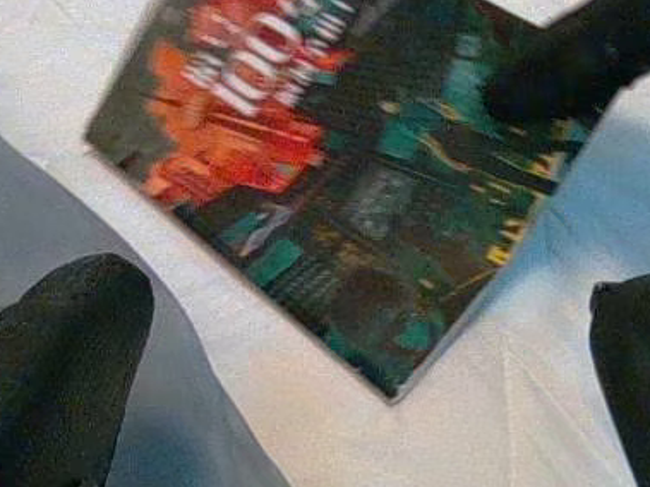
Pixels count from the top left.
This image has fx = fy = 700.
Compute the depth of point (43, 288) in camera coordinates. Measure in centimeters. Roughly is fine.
approximately 9 centimeters
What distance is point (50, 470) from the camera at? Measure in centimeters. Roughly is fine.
approximately 7 centimeters
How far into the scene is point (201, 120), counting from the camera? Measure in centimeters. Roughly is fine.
approximately 34 centimeters
